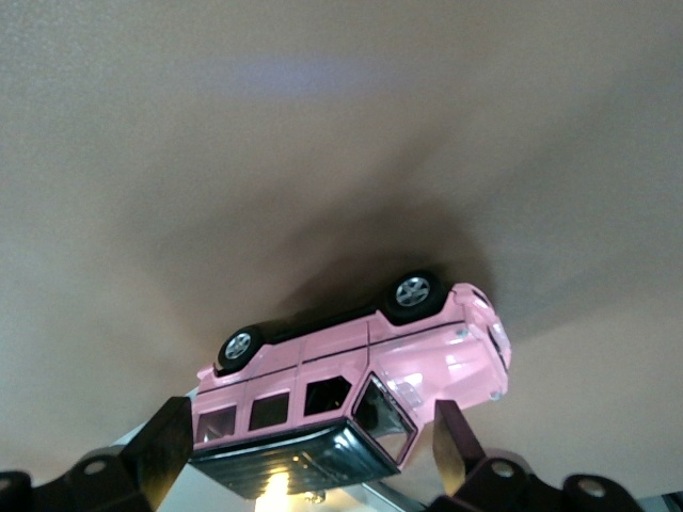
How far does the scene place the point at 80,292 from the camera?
0.582ft

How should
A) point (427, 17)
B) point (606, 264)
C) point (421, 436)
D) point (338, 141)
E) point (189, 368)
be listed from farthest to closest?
point (421, 436) > point (189, 368) > point (606, 264) > point (338, 141) > point (427, 17)

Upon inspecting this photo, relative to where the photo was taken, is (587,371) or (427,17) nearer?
(427,17)

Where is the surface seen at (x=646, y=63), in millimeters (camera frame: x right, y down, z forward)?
(77, -50, 105)

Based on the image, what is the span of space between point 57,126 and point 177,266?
62mm

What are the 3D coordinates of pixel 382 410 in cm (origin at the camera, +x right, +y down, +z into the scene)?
(1.4, 5.6, 15.1)

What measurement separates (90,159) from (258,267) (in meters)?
0.067

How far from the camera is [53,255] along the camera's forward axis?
6.44 inches

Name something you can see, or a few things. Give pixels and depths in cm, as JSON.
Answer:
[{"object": "pink jeep toy", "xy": [352, 364], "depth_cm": 14.6}]

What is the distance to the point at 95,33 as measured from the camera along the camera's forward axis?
0.108m

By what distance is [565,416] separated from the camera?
8.69 inches

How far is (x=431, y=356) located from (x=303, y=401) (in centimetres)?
4.8

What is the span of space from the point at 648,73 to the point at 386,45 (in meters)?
0.068

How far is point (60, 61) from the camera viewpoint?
113 millimetres

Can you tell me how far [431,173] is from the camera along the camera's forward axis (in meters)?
0.130

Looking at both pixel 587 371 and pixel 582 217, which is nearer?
pixel 582 217

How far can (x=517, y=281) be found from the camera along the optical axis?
0.517 ft

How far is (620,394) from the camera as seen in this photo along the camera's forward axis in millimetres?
204
